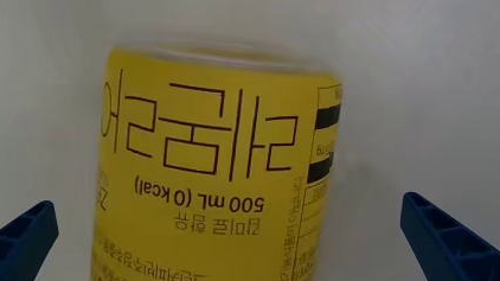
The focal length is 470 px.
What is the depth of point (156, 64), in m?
0.099
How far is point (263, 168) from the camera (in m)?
0.100
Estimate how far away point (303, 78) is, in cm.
10.2
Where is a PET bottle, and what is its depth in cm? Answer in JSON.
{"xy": [204, 266], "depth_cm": 10.2}
